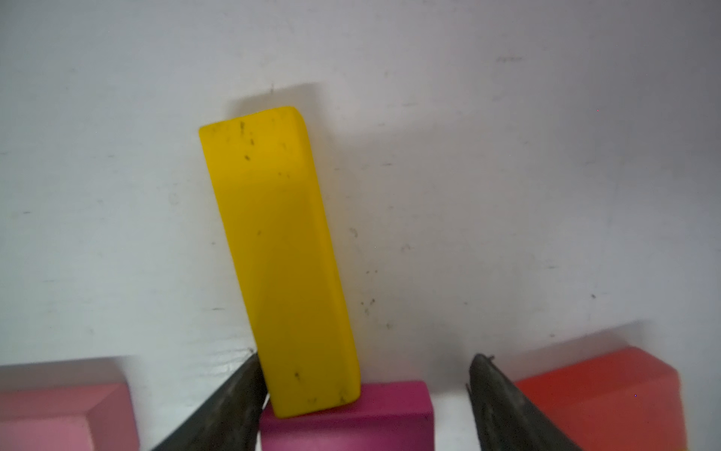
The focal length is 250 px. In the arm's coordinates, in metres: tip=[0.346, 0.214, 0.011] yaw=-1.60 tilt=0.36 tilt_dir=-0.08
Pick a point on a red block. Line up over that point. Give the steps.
Red block: pixel (597, 398)
Going straight down, the gripper lands at: (372, 362)
Error right in the image ≈ 0.076 m
Error up in the image ≈ -0.004 m
Image right, in the arm's axes = (cos(yaw), sin(yaw)) = (cos(-1.60), sin(-1.60)) = (-0.029, -1.000)
Image up, in the arm's axes = (-sin(yaw), cos(yaw)) = (1.000, -0.029)
Move = error right × image right + error up × image up = 0.076 × (-0.029, -1.000) + (-0.004) × (1.000, -0.029) = (-0.006, -0.076) m
Target = tip + move = (0.346, 0.214) + (-0.006, -0.076) = (0.340, 0.138) m
Length of the move = √((-0.006)² + (-0.076)²) = 0.076 m
Lined up before the move (within 0.02 m)? 0.076 ≥ 0.02, so no
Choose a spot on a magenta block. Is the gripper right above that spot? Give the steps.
Magenta block: pixel (347, 414)
Going straight down, the gripper lands at: (372, 362)
Error right in the image ≈ -0.010 m
Error up in the image ≈ -0.010 m
Image right, in the arm's axes = (cos(yaw), sin(yaw)) = (cos(-1.60), sin(-1.60)) = (-0.029, -1.000)
Image up, in the arm's axes = (-sin(yaw), cos(yaw)) = (1.000, -0.029)
Move = error right × image right + error up × image up = -0.010 × (-0.029, -1.000) + (-0.010) × (1.000, -0.029) = (-0.010, 0.010) m
Target = tip + move = (0.346, 0.214) + (-0.010, 0.010) = (0.336, 0.224) m
Length of the move = √((-0.010)² + 0.010²) = 0.014 m
Lined up (within 0.02 m)? 0.014 < 0.02, so yes
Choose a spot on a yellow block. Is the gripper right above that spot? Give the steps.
Yellow block: pixel (278, 253)
Going straight down, the gripper lands at: (372, 362)
Error right in the image ≈ -0.032 m
Error up in the image ≈ 0.043 m
Image right, in the arm's axes = (cos(yaw), sin(yaw)) = (cos(-1.60), sin(-1.60)) = (-0.029, -1.000)
Image up, in the arm's axes = (-sin(yaw), cos(yaw)) = (1.000, -0.029)
Move = error right × image right + error up × image up = -0.032 × (-0.029, -1.000) + 0.043 × (1.000, -0.029) = (0.044, 0.031) m
Target = tip + move = (0.346, 0.214) + (0.044, 0.031) = (0.390, 0.245) m
Length of the move = √(0.044² + 0.031²) = 0.054 m
Lined up (within 0.02 m)? 0.054 ≥ 0.02, so no
